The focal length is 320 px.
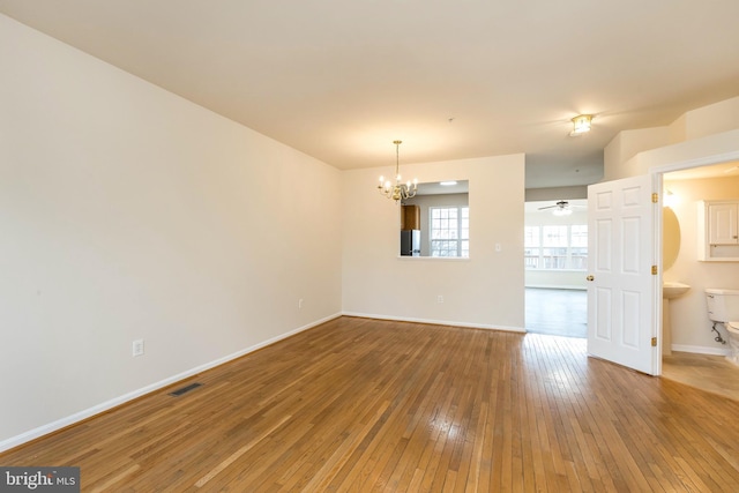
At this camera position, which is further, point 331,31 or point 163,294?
point 163,294

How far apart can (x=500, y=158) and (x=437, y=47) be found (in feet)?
10.4

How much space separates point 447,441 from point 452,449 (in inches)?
3.4

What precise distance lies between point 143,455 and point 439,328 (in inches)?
160

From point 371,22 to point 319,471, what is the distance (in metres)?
2.79

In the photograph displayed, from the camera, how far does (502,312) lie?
4.97 meters

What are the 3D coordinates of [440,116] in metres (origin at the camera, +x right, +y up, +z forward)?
(0.78, 1.43, 3.47)

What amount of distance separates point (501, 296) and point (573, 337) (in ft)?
3.69

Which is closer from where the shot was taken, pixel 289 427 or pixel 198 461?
pixel 198 461

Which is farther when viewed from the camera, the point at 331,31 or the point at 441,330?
the point at 441,330

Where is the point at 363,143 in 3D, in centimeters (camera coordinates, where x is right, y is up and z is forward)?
(-9, 145, 446)

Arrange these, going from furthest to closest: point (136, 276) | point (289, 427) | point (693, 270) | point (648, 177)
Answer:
point (693, 270), point (648, 177), point (136, 276), point (289, 427)

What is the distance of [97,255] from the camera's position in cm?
249

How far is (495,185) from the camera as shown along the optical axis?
5.05 m

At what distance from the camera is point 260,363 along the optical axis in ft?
11.8

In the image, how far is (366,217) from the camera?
5898 mm

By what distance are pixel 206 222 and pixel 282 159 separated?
1570 mm

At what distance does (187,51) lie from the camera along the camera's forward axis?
2369mm

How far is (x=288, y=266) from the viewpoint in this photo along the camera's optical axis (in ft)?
15.2

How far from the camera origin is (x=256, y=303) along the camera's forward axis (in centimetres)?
405

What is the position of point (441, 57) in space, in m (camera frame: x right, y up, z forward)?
(0.55, 1.43, 2.39)

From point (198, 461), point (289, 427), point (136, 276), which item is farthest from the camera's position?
point (136, 276)

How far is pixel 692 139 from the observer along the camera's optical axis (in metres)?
3.30
